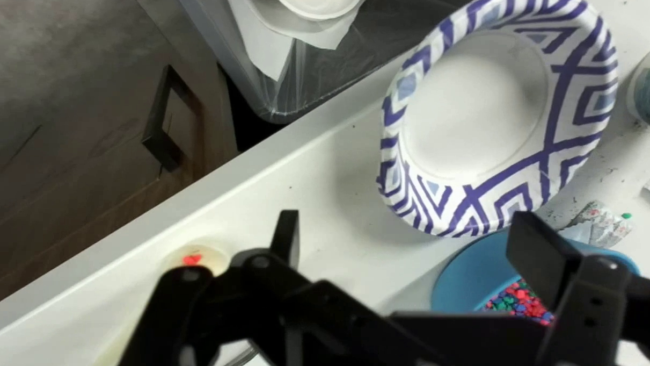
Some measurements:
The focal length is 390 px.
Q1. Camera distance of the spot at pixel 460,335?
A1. 0.088 m

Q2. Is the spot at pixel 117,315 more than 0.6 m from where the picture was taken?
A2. No

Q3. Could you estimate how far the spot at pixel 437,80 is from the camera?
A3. 0.221 m

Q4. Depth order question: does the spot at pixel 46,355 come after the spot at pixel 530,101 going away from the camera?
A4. Yes

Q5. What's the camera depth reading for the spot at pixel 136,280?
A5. 0.258 m

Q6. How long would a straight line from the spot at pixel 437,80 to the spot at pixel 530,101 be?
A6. 0.061 m

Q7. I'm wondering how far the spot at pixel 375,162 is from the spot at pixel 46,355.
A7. 0.262 m

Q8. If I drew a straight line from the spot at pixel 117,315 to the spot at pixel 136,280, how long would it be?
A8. 0.034 m

